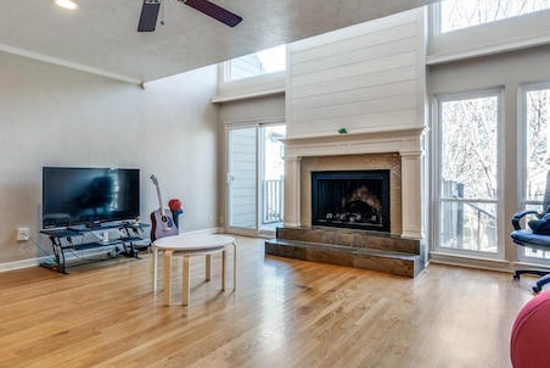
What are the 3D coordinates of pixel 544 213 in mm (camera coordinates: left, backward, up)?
(-2630, -3302, -287)

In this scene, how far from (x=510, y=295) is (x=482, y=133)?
191 cm

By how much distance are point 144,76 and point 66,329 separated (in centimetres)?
346

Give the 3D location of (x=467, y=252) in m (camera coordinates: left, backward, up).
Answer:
(-2.32, -4.08, -0.82)

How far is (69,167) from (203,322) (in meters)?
2.75

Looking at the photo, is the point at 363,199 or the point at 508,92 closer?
the point at 508,92

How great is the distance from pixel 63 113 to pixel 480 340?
4792 millimetres

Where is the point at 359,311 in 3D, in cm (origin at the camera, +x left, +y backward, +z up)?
(-66, -267, -100)

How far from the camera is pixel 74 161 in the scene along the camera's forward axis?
14.0 feet

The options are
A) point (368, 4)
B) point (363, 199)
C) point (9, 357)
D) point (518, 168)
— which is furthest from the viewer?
point (363, 199)

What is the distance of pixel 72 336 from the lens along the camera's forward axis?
7.29 ft

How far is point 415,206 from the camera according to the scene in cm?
396

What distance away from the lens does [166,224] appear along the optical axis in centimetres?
459

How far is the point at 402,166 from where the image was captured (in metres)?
4.06

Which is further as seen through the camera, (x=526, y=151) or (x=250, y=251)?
(x=250, y=251)

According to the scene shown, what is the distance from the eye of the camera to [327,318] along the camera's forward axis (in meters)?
2.53

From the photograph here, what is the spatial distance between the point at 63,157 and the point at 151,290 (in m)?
2.24

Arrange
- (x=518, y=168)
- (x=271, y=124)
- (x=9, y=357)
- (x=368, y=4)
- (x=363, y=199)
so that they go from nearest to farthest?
1. (x=9, y=357)
2. (x=368, y=4)
3. (x=518, y=168)
4. (x=363, y=199)
5. (x=271, y=124)

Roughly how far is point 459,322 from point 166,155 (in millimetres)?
4450

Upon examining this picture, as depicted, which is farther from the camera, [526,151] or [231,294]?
[526,151]

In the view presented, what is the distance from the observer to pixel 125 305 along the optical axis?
2.76 meters

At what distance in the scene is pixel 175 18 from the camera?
116 inches

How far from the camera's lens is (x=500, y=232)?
3.88m
